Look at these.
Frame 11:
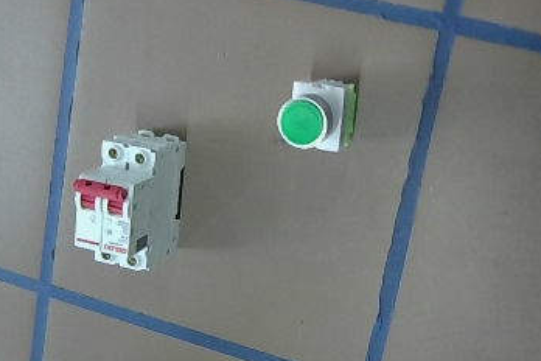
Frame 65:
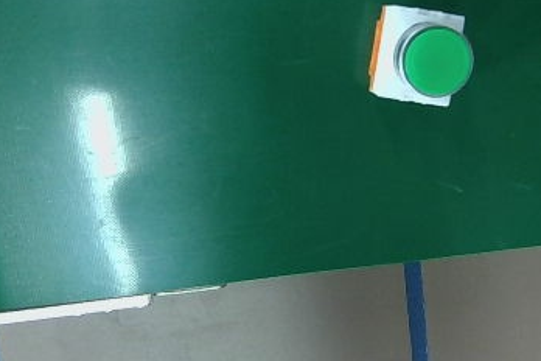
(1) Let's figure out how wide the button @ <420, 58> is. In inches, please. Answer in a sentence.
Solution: I'd put it at 1 inch.
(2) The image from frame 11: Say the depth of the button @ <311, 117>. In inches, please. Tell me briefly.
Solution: 15 inches or so.
